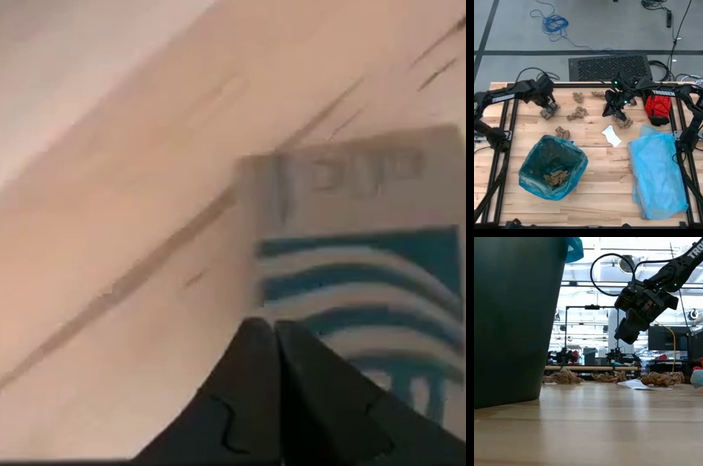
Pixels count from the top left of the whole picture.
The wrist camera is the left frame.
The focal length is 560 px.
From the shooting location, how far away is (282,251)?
5.66 inches

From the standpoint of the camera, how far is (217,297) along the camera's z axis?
165 mm

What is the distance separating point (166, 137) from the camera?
0.166 meters

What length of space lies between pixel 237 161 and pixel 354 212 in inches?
1.53

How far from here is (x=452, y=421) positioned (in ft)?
0.455

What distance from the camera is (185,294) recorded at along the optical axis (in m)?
0.166

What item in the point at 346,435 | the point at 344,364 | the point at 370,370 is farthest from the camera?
the point at 370,370

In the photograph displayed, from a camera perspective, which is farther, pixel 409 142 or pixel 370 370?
pixel 409 142

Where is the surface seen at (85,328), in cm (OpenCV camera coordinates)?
(-4.5, 2.9, 16.9)

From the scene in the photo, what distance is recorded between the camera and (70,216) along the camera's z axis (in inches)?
6.65

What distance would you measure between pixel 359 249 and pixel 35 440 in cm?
11.5

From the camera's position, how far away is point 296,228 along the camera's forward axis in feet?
0.475

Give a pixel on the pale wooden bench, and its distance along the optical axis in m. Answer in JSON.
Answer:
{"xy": [16, 229], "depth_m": 0.170}

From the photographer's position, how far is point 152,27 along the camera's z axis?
166 millimetres

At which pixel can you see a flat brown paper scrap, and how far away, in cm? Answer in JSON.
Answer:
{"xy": [371, 272], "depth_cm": 14.1}

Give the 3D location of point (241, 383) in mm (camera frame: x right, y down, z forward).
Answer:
(1, 20, 75)

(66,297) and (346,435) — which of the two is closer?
(346,435)

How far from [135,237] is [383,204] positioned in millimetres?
72
